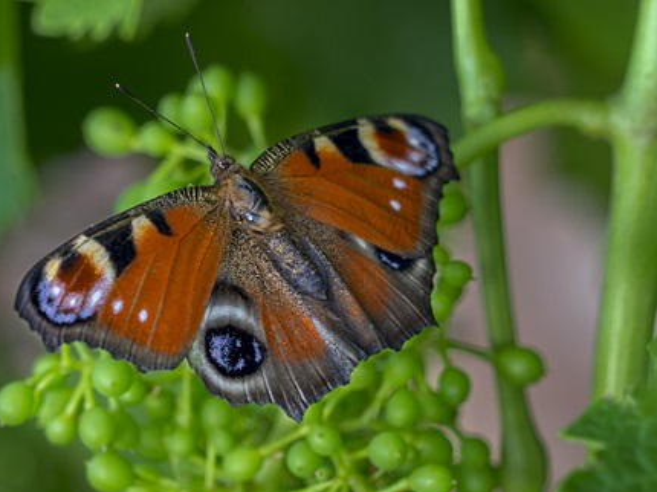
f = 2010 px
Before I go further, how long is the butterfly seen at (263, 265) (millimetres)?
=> 51 mm
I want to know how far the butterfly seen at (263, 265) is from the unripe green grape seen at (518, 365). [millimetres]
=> 34 mm
